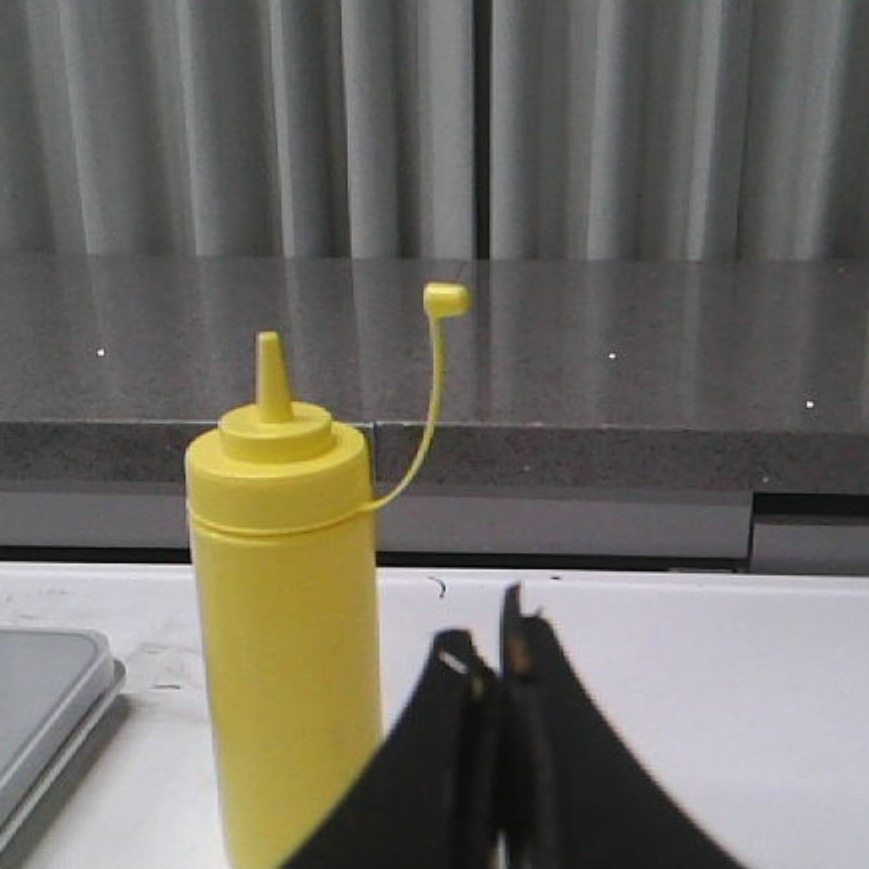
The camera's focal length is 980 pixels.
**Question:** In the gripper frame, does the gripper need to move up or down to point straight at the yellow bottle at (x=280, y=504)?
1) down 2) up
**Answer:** 1)

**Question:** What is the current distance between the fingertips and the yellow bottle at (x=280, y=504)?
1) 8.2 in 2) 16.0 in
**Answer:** 1)

